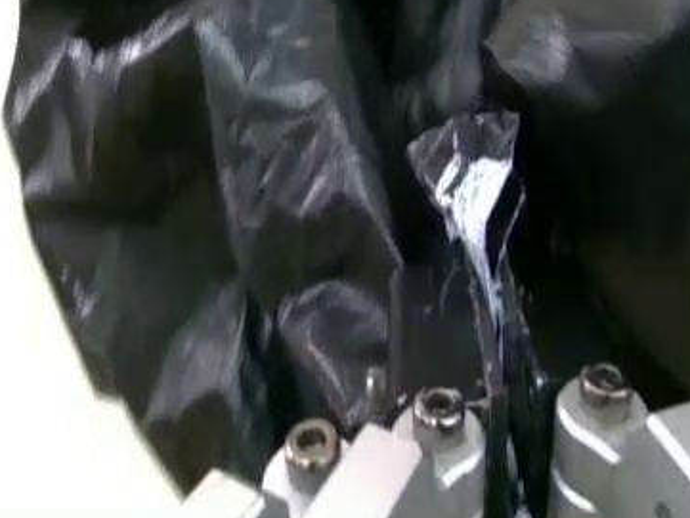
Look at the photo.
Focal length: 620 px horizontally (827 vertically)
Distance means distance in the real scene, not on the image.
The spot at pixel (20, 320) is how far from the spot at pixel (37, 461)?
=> 7.6 cm
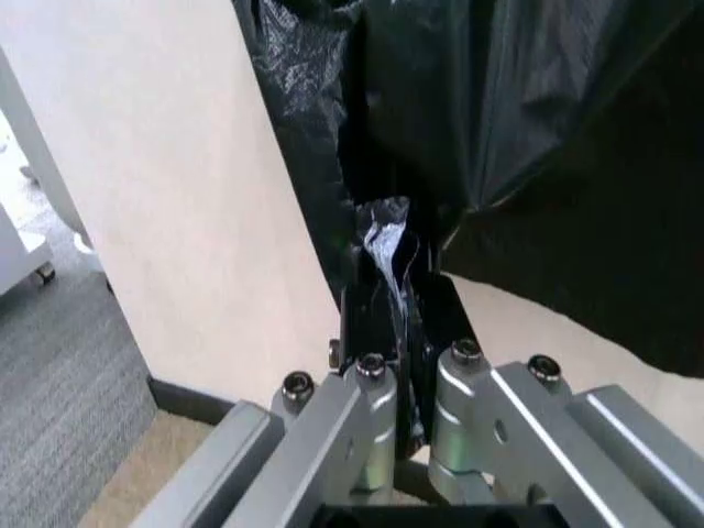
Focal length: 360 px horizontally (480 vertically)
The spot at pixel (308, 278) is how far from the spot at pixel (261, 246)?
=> 6.1 cm
